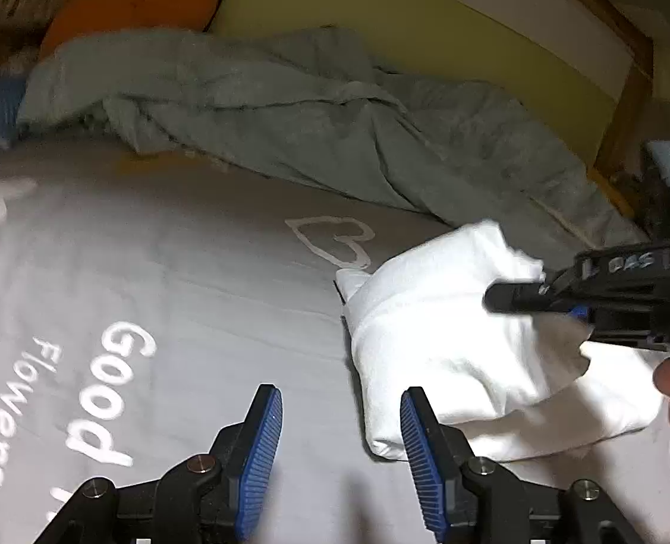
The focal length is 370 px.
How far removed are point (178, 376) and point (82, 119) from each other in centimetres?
54.3

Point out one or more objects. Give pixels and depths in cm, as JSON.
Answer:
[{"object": "grey bedsheet", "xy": [161, 272], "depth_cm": 26.8}]

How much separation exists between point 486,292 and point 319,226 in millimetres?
272

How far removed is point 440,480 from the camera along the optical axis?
0.068 m

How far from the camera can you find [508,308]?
19.6cm

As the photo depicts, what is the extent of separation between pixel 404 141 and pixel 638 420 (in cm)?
53.3

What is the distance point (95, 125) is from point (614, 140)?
1663 mm

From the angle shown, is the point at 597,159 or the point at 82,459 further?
the point at 597,159

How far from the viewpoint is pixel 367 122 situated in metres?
0.582

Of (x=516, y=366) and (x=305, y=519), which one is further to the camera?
(x=516, y=366)

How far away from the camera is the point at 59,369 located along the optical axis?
0.161 metres

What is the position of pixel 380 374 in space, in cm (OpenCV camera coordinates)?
(2.5, 5.7, 19.6)

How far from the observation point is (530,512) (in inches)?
2.22

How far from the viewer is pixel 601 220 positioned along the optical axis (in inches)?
25.58

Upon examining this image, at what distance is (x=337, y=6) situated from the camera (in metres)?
0.855

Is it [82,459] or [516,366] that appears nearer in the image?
[82,459]

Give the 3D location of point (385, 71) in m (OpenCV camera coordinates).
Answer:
(0.142, -0.578, 0.932)

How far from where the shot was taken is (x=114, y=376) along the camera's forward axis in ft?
0.575
